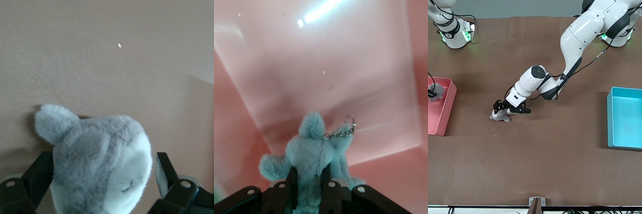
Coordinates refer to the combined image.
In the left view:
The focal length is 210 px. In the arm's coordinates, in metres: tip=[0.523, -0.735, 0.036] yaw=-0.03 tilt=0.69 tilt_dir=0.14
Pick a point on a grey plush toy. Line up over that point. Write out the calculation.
Grey plush toy: at (100, 156)
Spot straight below the gripper: (104, 166)
Error right in the image ≈ -0.016 m
Error up in the image ≈ 0.016 m
Image right, in the arm's axes = (cos(yaw), sin(yaw)) = (cos(-0.03), sin(-0.03)) = (1.000, -0.030)
Image up, in the arm's axes = (-sin(yaw), cos(yaw)) = (0.030, 1.000)
Move = error right × image right + error up × image up = -0.016 × (1.000, -0.030) + 0.016 × (0.030, 1.000) = (-0.016, 0.016) m
Goal = tip + move = (0.523, -0.735) + (-0.016, 0.016) = (0.507, -0.719) m
Length of the move = √((-0.016)² + 0.016²) = 0.023 m
Lined up before moving (within 0.02 m)? 0.023 ≥ 0.02, so no
